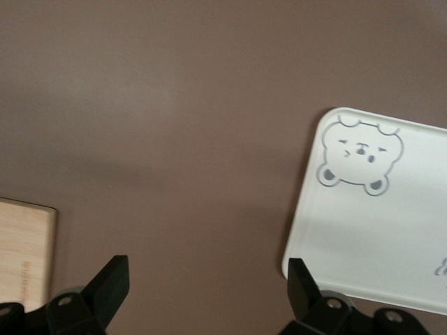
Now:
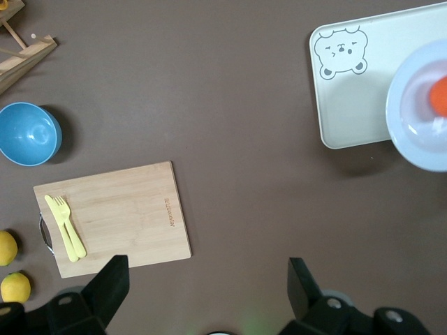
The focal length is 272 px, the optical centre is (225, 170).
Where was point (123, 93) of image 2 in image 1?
[17, 84]
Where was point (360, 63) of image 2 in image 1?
[379, 182]
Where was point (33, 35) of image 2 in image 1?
out of view
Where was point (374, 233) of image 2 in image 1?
out of view
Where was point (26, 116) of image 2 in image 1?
out of view
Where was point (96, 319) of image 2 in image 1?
on the gripper
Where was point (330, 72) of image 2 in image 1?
[331, 176]
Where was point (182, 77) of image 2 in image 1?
[114, 96]
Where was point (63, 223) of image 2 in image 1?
out of view
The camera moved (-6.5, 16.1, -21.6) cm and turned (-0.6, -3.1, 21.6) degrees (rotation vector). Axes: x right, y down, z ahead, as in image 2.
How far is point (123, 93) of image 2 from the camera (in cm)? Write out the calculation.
In image 1: (17, 84)
Lens distortion: small
Without the rotation = (17, 84) rotated by (0.6, 3.1, -21.6) degrees = (22, 161)
Shift in x = 22 - 123 = -101 px
Pixels from centre = 22 - 225 = -203 px
Depth = (focal length * move right - pixels from centre * move ahead) / shift = (272 * (-6.5) - (-203) * (-21.6)) / (-101) = (-1768 - 4384.8) / (-101) = -6152.8 / (-101) = 60.9 cm
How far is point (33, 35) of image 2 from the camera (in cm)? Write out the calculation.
In image 1: out of view, so can't triangulate
Depth ≈ 56.2 cm
